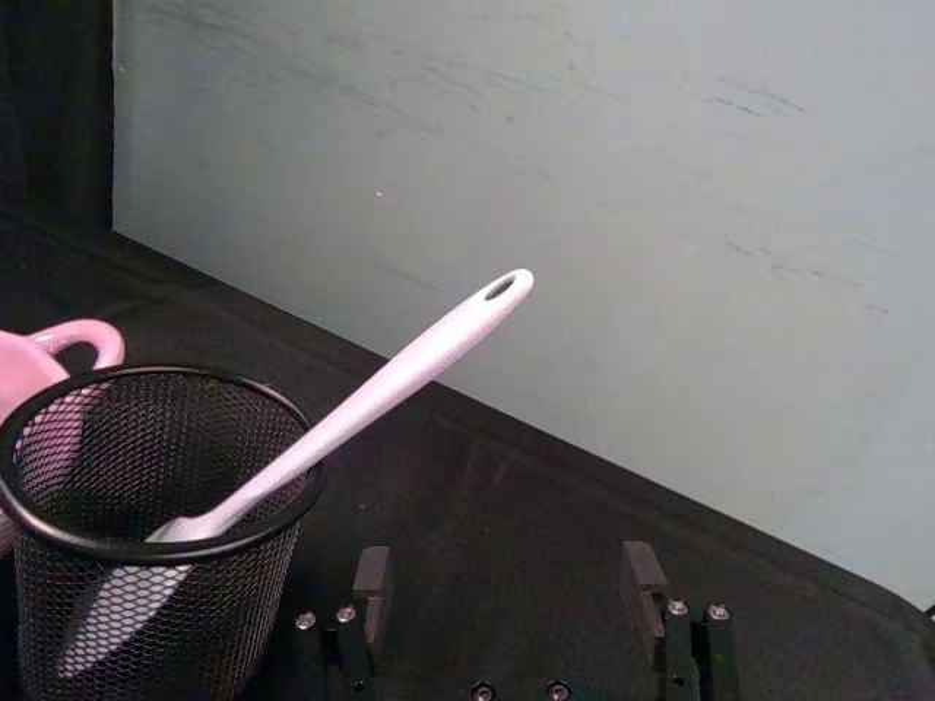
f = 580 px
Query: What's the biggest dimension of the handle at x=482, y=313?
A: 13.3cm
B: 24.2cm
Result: A: 13.3cm
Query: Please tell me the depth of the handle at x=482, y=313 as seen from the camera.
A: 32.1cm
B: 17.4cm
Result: B: 17.4cm
